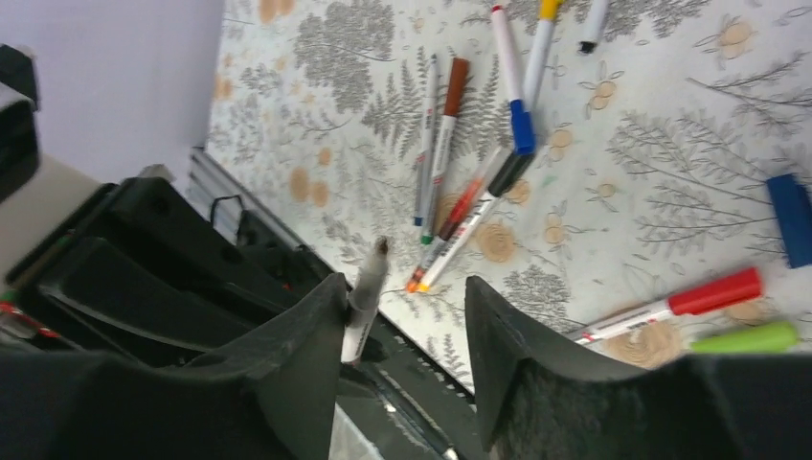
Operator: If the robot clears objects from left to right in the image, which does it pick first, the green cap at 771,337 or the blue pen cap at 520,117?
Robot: the blue pen cap
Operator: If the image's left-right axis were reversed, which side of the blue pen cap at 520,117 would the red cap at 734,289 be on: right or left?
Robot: left
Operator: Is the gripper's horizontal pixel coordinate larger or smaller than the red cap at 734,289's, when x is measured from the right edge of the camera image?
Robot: larger
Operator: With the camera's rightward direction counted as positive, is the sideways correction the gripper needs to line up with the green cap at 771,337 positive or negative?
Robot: positive
